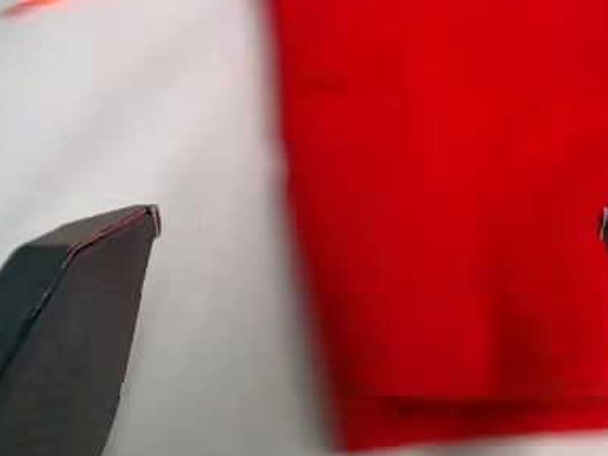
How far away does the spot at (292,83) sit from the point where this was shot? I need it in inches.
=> 7
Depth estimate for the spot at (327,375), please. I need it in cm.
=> 14
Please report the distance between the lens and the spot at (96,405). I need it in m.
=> 0.08
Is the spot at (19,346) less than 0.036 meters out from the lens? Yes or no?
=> no
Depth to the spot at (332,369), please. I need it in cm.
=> 14
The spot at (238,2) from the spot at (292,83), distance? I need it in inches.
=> 2
